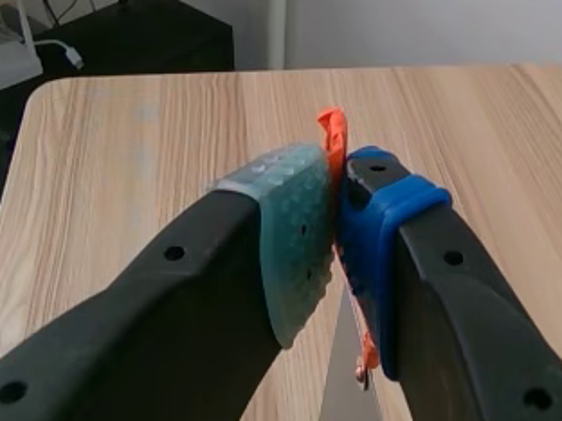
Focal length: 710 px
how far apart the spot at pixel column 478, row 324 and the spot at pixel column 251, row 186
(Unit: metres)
It's about 0.044m.
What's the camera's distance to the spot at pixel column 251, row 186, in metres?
Maybe 0.108m.
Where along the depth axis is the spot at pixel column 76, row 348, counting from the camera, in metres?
Looks like 0.075m.
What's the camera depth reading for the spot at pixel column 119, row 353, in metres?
Approximately 0.075m.
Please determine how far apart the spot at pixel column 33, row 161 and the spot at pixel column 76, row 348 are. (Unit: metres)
Roughly 0.618m.
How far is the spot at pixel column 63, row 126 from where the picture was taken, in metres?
Around 0.692m.
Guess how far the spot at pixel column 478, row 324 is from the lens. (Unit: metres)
Roughly 0.075m.
